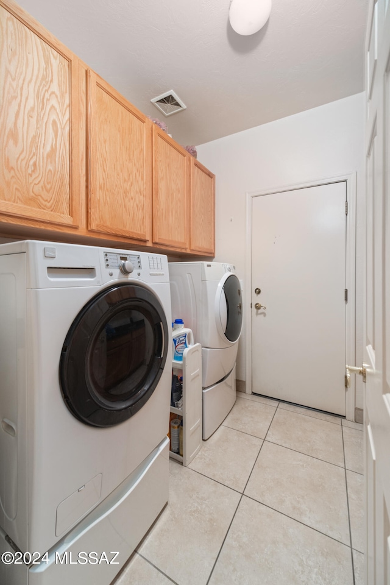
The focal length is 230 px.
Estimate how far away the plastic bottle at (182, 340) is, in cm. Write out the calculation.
Endpoints: (180, 318), (181, 362)
Actual size ≈ 29.3 cm
Apparent size = sqrt((181 - 180)^2 + (362 - 318)^2) = 44 px
Depth = focal length * actual size / apparent size = 230 * 29.3 / 44 = 153.2 cm
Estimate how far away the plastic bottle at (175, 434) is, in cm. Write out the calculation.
Endpoints: (176, 418), (174, 453)
Actual size ≈ 22.8 cm
Apparent size = sqrt((176 - 174)^2 + (453 - 418)^2) = 35 px
Depth = focal length * actual size / apparent size = 230 * 22.8 / 35 = 149.8 cm
